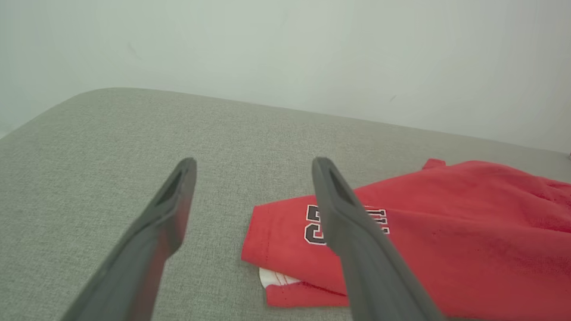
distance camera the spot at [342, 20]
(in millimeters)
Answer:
Approximately 585mm.
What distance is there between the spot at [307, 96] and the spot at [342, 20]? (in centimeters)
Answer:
Approximately 16.7cm.
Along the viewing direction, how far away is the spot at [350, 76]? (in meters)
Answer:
Approximately 0.640m.
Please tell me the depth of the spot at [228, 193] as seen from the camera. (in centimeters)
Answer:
Approximately 26.7cm.
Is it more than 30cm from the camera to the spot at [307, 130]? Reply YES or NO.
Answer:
YES.
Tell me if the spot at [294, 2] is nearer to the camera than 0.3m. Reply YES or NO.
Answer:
NO.
